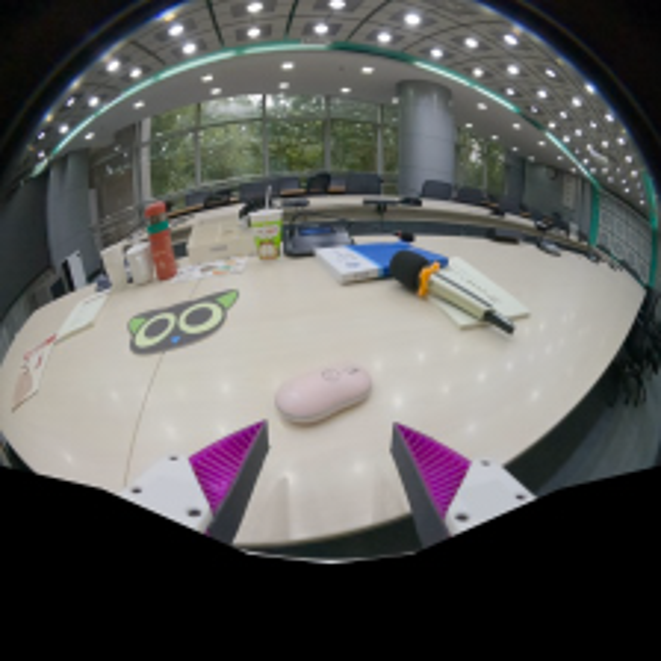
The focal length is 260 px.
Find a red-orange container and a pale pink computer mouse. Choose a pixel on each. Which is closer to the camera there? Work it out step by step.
Red-orange container: pixel (160, 228), depth ≈ 54.1 cm
Pale pink computer mouse: pixel (323, 393), depth ≈ 25.2 cm
Compare the depths: 25.2 < 54.1
Answer: pale pink computer mouse
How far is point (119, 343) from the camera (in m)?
0.358
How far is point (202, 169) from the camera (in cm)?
390.9
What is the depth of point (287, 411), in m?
0.242
